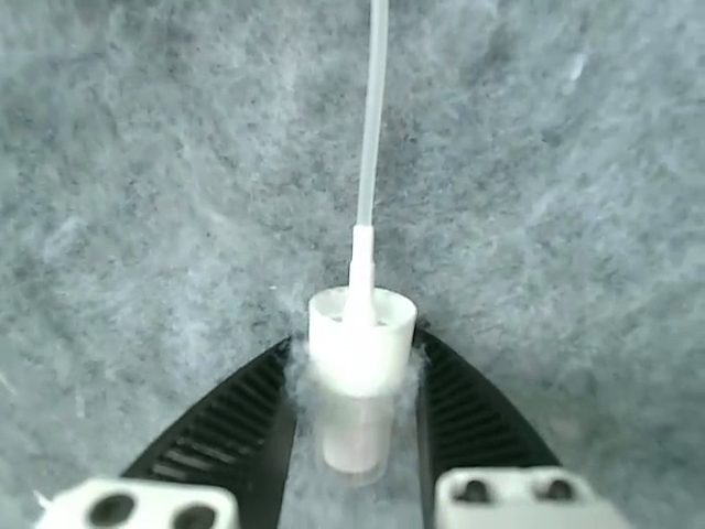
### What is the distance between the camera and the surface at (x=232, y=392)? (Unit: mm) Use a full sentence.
Relative to the camera, the surface at (x=232, y=392) sits at a depth of 103 millimeters.

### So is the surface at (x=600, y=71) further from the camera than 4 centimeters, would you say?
yep

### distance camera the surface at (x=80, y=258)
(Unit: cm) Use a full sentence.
Relative to the camera, the surface at (x=80, y=258) sits at a depth of 12.4 centimeters.

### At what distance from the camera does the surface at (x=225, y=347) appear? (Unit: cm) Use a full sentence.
The range from the camera to the surface at (x=225, y=347) is 13.4 centimeters.

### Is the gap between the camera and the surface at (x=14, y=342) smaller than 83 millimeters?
nope

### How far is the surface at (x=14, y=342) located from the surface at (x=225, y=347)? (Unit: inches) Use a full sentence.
The distance separating the surface at (x=14, y=342) and the surface at (x=225, y=347) is roughly 2.3 inches.

